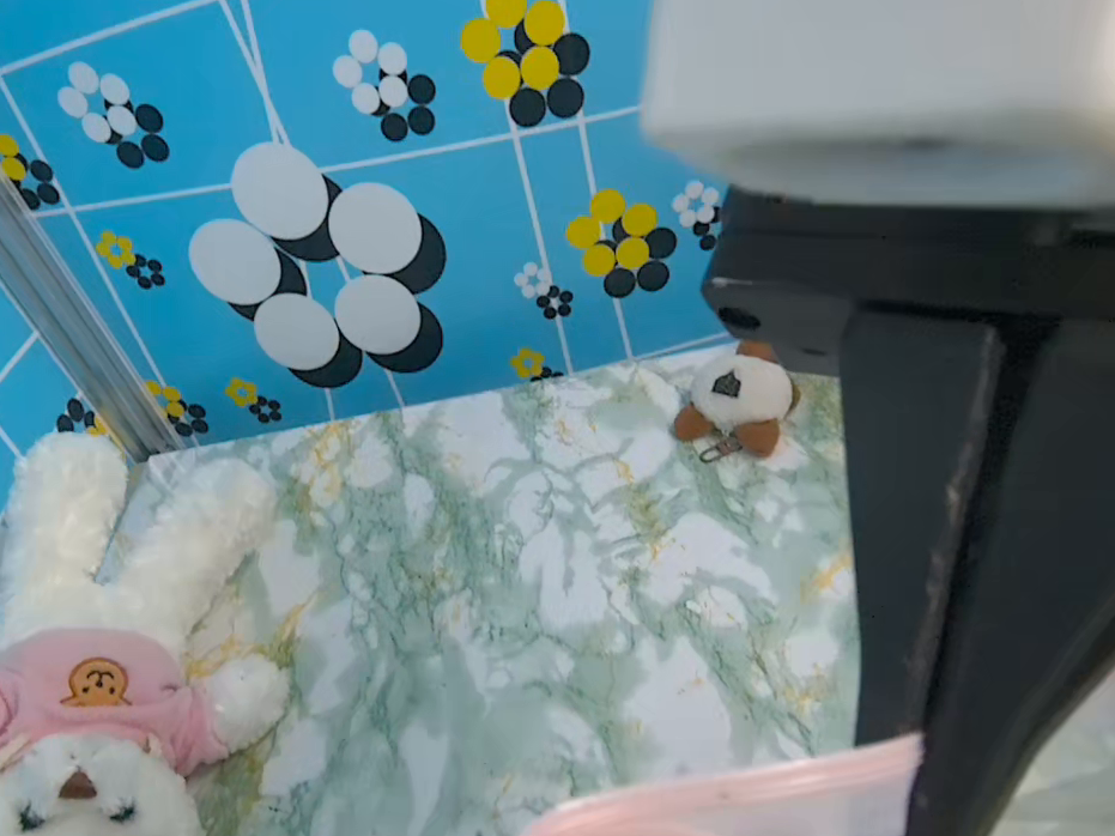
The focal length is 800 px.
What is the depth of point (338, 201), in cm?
66.6
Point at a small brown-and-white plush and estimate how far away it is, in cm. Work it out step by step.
Position in the image: (745, 391)
Endpoints: (693, 379), (784, 418)
Size in the image = sqrt((784 - 693)**2 + (418 - 379)**2) = 99 px
Physical size ~ 6.8 cm
Depth = focal length * physical size / size in the image = 800 * 6.8 / 99 = 54.9 cm
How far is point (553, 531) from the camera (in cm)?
57.9
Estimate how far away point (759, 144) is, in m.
0.059
